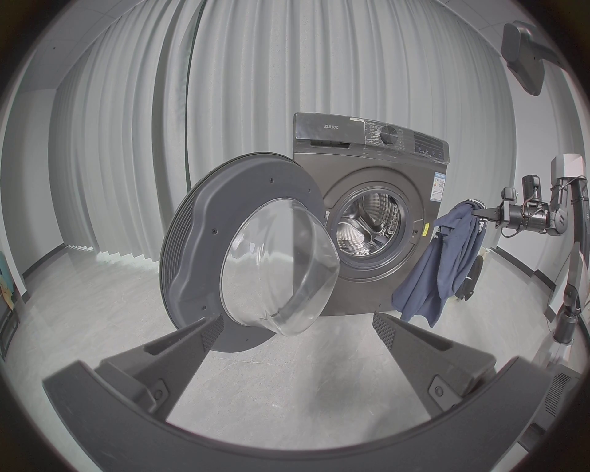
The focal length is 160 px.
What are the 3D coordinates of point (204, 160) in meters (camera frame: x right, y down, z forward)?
(-0.599, -0.494, 0.908)

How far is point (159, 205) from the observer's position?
0.88 metres

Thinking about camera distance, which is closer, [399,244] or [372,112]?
[399,244]

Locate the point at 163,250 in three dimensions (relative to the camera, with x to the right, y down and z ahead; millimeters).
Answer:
(-176, 20, 176)

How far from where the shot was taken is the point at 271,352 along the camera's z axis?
0.56 metres

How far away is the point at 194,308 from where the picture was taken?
200 millimetres

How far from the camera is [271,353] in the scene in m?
0.56

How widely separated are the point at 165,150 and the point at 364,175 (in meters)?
1.19

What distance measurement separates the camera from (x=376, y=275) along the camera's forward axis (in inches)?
24.78

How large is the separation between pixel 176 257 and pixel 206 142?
3.334ft

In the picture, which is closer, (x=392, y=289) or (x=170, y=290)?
(x=170, y=290)

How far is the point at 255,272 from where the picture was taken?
23.6 cm

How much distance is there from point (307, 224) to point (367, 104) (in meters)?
1.05

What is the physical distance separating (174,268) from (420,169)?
2.350 ft

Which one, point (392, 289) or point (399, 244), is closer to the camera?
point (399, 244)

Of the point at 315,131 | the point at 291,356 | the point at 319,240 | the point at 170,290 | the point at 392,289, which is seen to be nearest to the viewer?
the point at 170,290

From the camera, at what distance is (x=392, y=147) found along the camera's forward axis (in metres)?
0.42

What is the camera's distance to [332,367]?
0.50 m

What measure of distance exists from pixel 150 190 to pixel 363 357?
1.49m

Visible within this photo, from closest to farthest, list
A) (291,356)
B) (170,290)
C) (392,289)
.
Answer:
(170,290)
(291,356)
(392,289)

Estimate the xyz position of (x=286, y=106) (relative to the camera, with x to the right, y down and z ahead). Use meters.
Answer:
(-0.055, -0.786, 0.805)

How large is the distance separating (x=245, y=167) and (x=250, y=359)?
26.68 inches

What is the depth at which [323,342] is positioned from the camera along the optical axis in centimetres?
60.9
